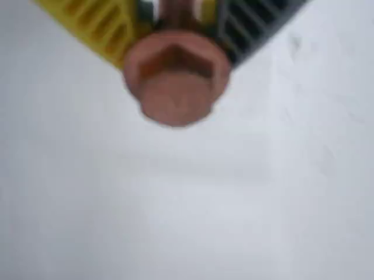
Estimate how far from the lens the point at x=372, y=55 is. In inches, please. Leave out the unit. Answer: 8.9
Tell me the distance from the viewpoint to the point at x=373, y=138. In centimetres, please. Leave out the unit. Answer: 23.2
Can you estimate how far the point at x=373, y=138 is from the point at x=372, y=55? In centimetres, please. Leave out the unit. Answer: 7.2
